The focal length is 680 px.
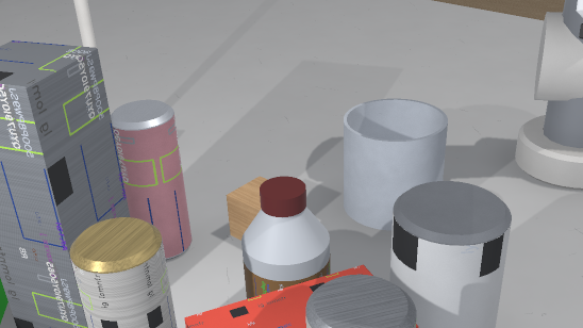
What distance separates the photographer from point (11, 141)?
0.416 metres

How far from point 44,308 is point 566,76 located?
0.489 meters

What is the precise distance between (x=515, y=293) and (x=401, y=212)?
0.156 m

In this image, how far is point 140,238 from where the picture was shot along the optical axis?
38.2cm

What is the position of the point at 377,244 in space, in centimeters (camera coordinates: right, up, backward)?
(7.5, -7.1, -59.8)

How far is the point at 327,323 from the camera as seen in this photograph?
12.36 inches

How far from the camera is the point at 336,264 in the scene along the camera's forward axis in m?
0.574

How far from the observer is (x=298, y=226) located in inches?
16.97

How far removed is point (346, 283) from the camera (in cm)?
33.9

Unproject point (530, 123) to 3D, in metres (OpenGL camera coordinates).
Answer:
(0.246, 0.042, -0.718)

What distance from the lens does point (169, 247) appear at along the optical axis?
579mm

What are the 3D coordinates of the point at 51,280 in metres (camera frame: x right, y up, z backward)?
(-0.170, -0.083, -0.468)

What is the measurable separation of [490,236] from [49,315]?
31.7 centimetres

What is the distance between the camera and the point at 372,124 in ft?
2.163

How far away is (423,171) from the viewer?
592mm
